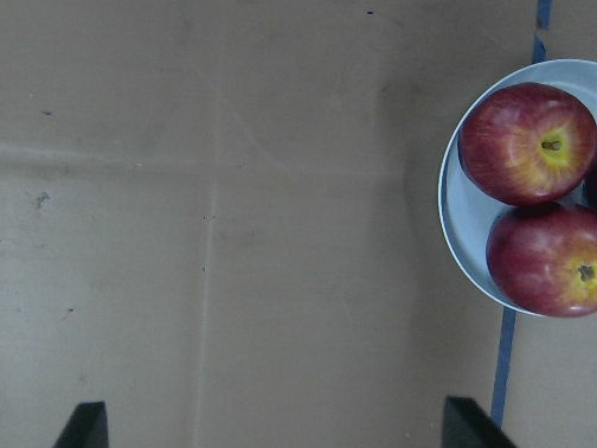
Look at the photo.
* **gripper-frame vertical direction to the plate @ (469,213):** up
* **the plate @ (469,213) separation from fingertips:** 298 mm
